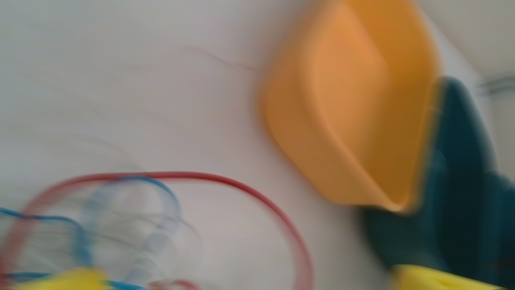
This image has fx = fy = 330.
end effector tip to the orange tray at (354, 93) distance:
0.31 m.
